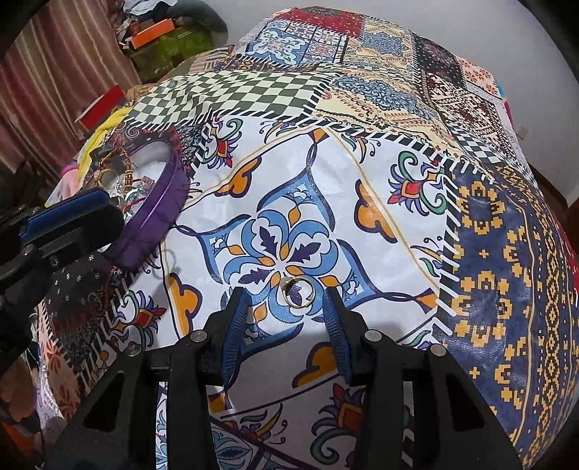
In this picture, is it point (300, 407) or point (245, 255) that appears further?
point (245, 255)

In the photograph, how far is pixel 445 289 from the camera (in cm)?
9.6

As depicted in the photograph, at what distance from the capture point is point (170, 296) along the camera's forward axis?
128 mm

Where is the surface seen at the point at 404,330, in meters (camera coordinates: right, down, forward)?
(0.063, 0.047, 0.095)

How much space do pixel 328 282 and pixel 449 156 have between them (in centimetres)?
13.5

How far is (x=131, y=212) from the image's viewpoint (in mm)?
131

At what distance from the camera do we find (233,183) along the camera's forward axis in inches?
5.88

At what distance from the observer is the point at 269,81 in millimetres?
181

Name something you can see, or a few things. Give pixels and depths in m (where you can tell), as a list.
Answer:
- box (159, 213): 0.137 m
- gold ring (299, 292)

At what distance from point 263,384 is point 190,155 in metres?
0.185

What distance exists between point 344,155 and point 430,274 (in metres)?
0.089

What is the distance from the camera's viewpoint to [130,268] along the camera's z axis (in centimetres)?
13.4

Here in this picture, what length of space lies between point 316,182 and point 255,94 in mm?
113

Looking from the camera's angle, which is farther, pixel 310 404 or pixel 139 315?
pixel 139 315

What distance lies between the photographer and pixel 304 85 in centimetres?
17.3

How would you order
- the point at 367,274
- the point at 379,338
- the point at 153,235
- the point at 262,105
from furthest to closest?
the point at 262,105
the point at 153,235
the point at 367,274
the point at 379,338

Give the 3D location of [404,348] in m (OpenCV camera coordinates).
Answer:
(0.046, 0.041, 0.067)

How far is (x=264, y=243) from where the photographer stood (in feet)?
0.448
